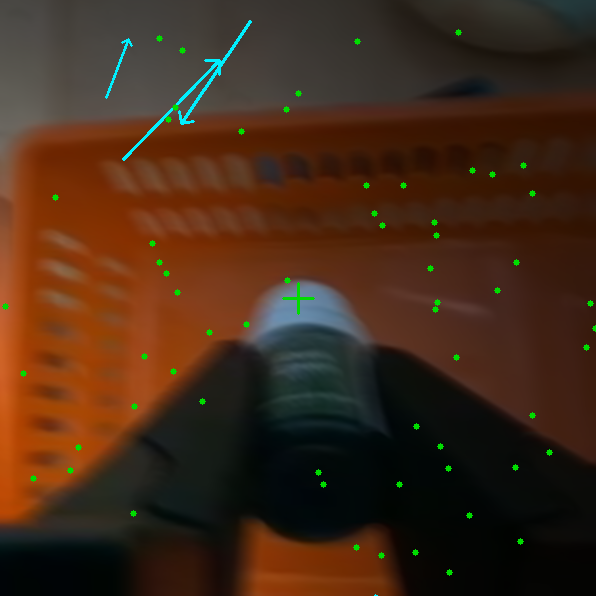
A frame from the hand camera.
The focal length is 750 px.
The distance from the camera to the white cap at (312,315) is 10 centimetres.
